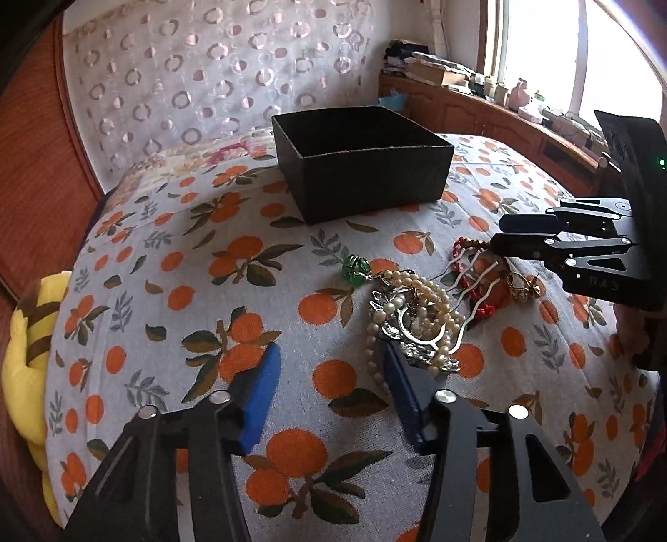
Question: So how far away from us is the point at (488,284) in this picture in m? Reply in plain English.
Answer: Its depth is about 0.153 m.

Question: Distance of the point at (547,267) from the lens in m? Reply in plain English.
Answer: About 0.122 m from the camera.

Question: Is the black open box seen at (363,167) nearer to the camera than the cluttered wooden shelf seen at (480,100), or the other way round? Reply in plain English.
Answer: The black open box is closest.

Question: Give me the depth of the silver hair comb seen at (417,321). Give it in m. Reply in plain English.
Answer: Its depth is about 0.123 m.

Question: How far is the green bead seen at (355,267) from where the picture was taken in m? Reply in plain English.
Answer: The camera is 0.155 m from the green bead seen at (355,267).

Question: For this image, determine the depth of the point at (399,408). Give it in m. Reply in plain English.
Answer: 0.080 m from the camera.

